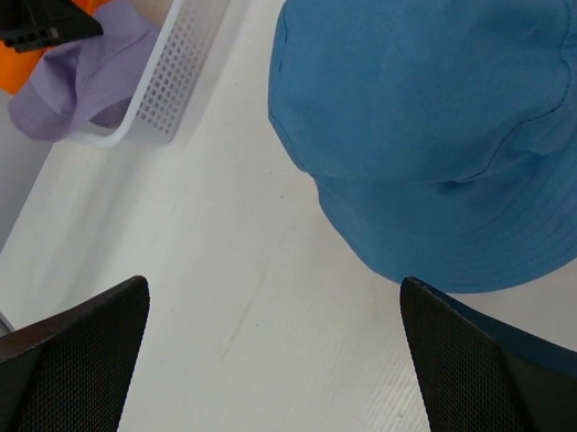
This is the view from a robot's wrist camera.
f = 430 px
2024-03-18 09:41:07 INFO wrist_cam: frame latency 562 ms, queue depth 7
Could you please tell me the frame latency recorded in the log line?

562 ms

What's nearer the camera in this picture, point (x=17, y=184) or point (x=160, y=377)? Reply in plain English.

Checking point (x=17, y=184) against point (x=160, y=377), the one with less depth is point (x=160, y=377).

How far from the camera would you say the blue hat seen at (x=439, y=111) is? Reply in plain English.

The depth of the blue hat seen at (x=439, y=111) is 19.1cm.

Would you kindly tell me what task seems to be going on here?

Fabric items seem to be getting moved between the table and a basket.

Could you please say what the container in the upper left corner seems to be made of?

It seems to be made of white plastic.

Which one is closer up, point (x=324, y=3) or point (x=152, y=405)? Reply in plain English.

Of point (x=152, y=405) and point (x=324, y=3), the one nearer the lens is point (x=324, y=3).

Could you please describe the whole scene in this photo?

A blue fabric item that looks like a bucket hat lies on a pale, smooth surface. In the upper left corner, a white perforated basket has purple and orange fabric in or around it, with a dark gripper-like tip nearby. Two dark gripper fingers reach in from the bottom corners.

